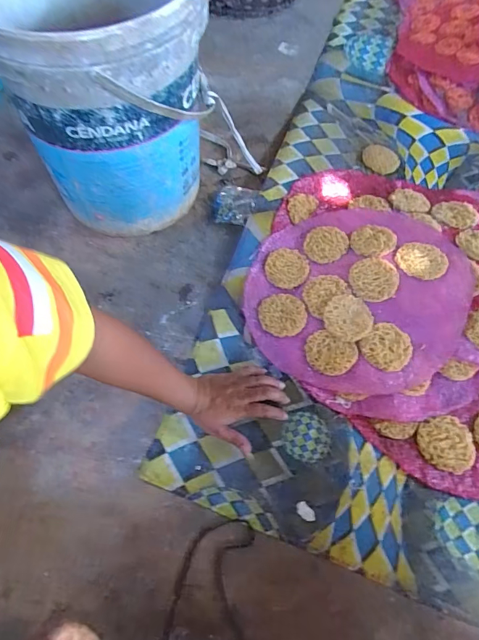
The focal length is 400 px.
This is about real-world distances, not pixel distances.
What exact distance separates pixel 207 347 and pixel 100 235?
0.983 feet

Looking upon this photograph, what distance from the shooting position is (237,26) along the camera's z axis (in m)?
1.040

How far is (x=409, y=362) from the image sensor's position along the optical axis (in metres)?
0.633

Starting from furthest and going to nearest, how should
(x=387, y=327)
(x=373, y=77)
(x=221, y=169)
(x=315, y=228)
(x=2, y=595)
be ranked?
(x=373, y=77), (x=221, y=169), (x=315, y=228), (x=387, y=327), (x=2, y=595)

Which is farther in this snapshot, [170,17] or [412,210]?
[412,210]

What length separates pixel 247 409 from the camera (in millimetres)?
571

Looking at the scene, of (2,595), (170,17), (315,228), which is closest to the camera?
(170,17)

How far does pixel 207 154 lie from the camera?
84.4cm

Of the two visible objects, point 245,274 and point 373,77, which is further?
point 373,77

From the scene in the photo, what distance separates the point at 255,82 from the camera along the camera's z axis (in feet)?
3.109

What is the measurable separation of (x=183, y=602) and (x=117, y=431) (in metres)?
0.223

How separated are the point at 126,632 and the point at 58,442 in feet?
0.793

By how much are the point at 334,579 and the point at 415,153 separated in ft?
2.588

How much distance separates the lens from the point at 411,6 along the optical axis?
3.499 feet

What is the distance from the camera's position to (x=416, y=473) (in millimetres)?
581

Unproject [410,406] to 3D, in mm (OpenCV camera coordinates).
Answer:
(247, 124, 612)

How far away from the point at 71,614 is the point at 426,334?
604 millimetres

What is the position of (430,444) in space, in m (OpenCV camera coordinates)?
(0.265, 0.172, 0.592)

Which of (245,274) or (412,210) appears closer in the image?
(245,274)

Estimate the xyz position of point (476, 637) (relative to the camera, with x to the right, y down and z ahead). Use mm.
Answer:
(270, 362, 503)

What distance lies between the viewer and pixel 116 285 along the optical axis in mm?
684

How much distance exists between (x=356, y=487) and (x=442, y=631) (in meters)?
0.167

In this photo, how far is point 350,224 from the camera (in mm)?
735
